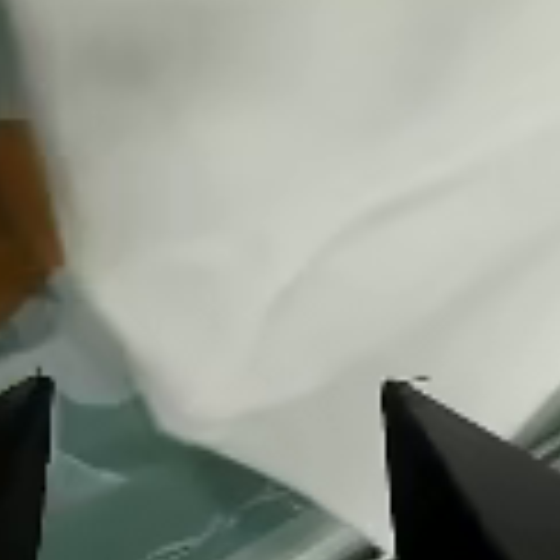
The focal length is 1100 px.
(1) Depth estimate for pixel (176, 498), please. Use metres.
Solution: approximately 0.252 metres
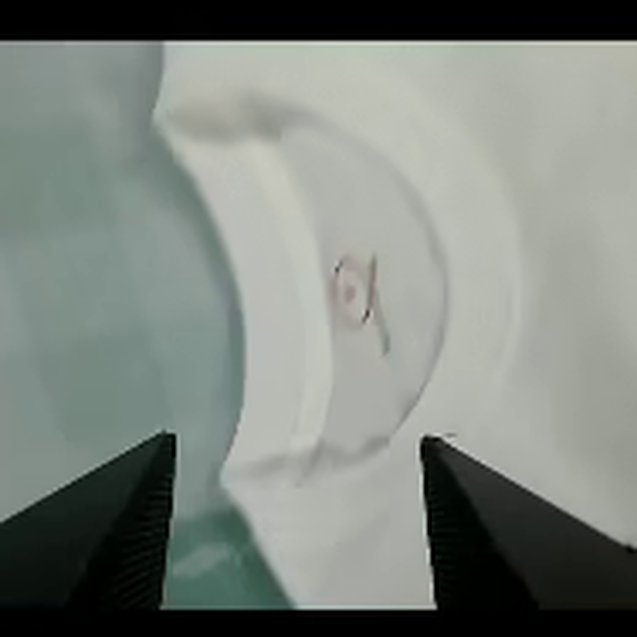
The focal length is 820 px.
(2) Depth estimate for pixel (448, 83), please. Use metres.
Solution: approximately 0.282 metres
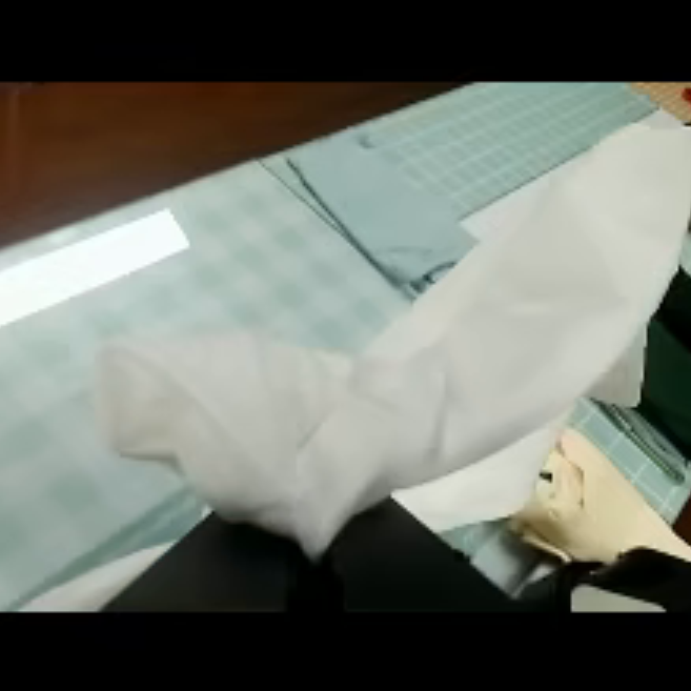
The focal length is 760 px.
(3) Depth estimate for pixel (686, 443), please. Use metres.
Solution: approximately 1.063 metres
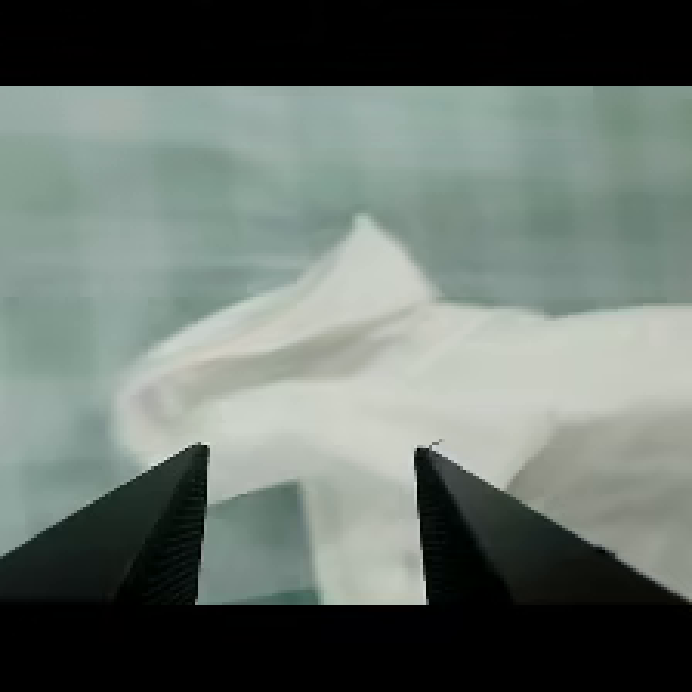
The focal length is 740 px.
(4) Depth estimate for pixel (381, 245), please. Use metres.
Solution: approximately 0.411 metres
